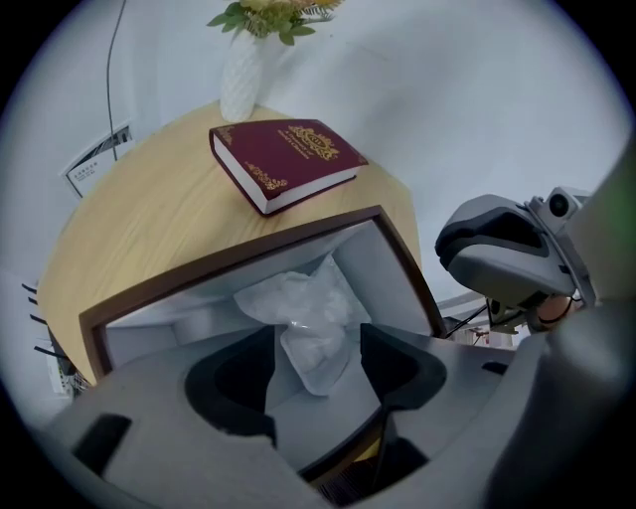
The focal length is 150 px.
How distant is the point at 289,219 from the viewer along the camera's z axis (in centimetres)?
19.0

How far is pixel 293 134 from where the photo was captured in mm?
196

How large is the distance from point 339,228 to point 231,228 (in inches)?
5.05

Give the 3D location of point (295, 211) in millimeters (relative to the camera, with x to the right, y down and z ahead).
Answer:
(-30, -59, 199)

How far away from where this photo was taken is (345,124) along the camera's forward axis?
304 millimetres

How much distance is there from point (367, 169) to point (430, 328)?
0.358 m

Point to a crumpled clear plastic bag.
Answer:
[297,308]

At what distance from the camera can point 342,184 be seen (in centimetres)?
26.4

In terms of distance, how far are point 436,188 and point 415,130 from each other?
18.3cm

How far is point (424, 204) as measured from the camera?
1.352 ft

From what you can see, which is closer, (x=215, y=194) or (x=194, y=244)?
(x=194, y=244)

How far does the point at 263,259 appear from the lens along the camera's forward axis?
0.073 metres

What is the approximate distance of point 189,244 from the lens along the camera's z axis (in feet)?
0.426

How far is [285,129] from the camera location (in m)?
0.194

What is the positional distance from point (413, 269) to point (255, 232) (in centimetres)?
16.3

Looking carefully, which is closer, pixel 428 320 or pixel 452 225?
pixel 452 225

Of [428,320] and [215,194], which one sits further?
[215,194]

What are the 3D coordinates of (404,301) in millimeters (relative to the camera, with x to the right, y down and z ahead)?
(74, 40, 114)
